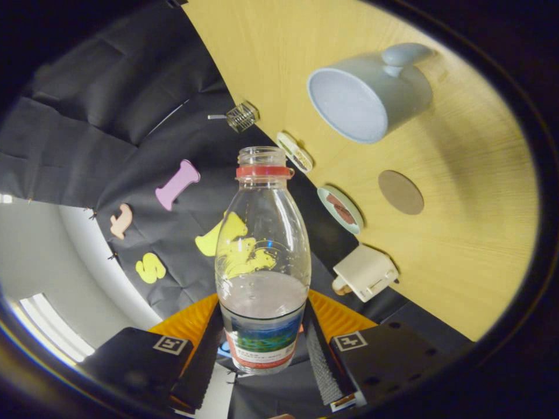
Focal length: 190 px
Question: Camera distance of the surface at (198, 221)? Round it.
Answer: ~35 in

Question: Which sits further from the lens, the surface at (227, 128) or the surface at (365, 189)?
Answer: the surface at (227, 128)

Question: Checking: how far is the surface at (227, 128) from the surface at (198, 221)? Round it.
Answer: ~22 in

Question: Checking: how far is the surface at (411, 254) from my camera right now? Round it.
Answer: ~16 in

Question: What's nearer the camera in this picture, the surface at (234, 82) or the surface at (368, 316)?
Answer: the surface at (234, 82)

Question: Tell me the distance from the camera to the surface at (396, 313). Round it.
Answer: ~29 in

